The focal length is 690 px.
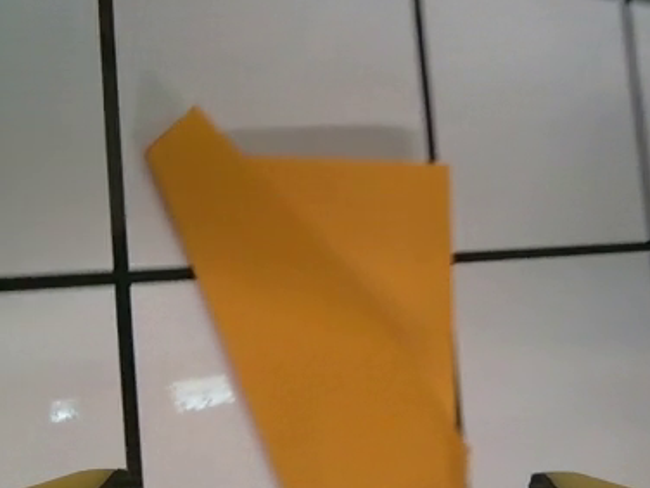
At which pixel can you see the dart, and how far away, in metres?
(334, 405), 0.196 metres

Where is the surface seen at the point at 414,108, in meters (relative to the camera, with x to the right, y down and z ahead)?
(0.028, -0.043, 0.220)

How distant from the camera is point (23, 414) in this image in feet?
0.53

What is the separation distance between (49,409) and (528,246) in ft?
0.52

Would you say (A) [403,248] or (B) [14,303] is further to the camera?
(A) [403,248]

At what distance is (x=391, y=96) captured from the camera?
0.22 metres

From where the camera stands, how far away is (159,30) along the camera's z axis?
186mm

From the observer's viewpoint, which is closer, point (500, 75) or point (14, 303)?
point (14, 303)

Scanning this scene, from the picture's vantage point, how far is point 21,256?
164 millimetres

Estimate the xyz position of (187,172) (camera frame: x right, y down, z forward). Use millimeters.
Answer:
(-36, -19, 181)

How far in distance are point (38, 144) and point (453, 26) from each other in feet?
0.46

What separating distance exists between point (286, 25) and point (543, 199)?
0.353 ft

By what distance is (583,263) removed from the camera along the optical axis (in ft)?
0.81

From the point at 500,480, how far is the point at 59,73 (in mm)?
178

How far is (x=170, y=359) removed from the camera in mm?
177

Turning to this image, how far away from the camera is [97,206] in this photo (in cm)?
17.4

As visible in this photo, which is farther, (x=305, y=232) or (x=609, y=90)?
(x=609, y=90)

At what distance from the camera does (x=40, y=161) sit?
169 mm
